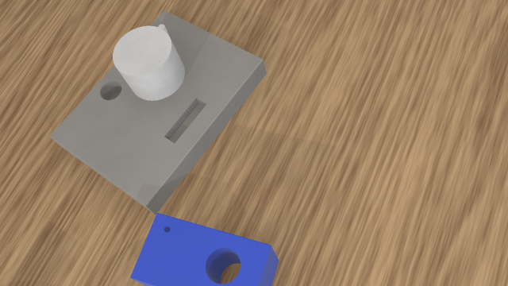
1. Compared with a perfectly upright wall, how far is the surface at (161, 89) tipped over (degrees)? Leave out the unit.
0
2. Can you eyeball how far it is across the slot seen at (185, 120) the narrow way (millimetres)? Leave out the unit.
12
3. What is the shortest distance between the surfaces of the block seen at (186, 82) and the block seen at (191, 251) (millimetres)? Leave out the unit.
23
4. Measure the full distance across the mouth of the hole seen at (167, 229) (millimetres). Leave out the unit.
4
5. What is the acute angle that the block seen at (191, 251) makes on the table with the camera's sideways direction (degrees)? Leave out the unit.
18
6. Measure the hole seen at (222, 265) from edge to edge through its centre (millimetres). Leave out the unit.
23
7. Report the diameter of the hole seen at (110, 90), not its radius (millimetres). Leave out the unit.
20
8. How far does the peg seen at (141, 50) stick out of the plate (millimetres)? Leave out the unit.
37
